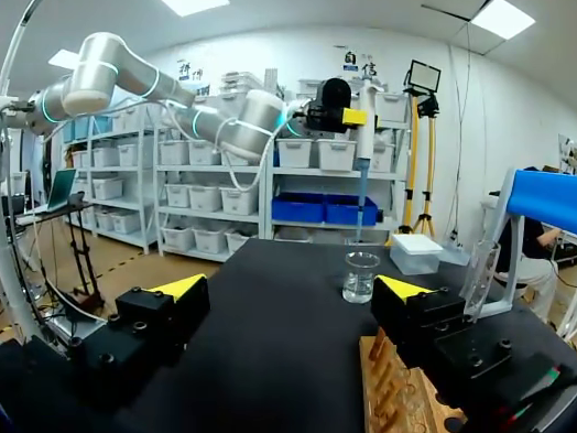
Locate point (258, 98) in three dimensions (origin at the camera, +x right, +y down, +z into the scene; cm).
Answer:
(-7.1, -26.8, 48.0)

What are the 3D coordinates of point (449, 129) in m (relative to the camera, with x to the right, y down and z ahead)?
(1.760, -0.907, 1.950)

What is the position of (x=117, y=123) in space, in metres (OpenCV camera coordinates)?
(-2.062, -1.048, 2.055)

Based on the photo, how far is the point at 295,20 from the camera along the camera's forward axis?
1.893 meters

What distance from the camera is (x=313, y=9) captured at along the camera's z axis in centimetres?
165.6

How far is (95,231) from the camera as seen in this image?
247.8 cm

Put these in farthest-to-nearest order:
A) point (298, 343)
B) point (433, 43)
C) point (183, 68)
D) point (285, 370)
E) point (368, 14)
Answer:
1. point (183, 68)
2. point (433, 43)
3. point (368, 14)
4. point (298, 343)
5. point (285, 370)

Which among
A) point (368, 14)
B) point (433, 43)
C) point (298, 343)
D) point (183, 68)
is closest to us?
point (298, 343)

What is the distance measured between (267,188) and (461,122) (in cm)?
226.0

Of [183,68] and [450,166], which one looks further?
[183,68]

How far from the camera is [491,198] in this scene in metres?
1.649

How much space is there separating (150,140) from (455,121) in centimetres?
348.0

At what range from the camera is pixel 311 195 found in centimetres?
230.4

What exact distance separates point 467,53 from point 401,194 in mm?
2114

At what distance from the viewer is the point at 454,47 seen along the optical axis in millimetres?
1694

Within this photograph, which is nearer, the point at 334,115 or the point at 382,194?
the point at 334,115

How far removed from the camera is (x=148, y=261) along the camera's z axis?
2.071 metres

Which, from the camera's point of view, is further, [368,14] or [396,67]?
[396,67]

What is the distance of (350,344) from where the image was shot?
0.965 feet

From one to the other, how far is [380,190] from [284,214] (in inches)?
42.38

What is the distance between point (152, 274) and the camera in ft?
6.047

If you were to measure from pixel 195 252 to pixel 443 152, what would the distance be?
277.7cm

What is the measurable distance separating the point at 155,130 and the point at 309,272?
7.302 feet
